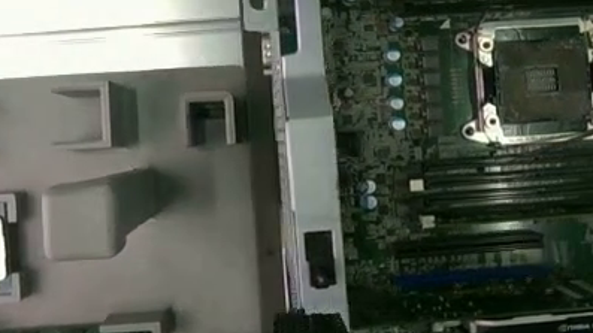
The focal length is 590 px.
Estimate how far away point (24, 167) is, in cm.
36.5
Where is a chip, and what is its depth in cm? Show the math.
Location: (544, 81)
Endpoints: (497, 82), (591, 78)
Size in pixels = sqrt((591 - 497)^2 + (82 - 78)^2) = 94 px
Physical size ≈ 5.8 cm
Depth = focal length * physical size / size in pixels = 590 * 5.8 / 94 = 36.4 cm
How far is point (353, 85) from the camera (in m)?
0.359
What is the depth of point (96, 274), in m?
0.363
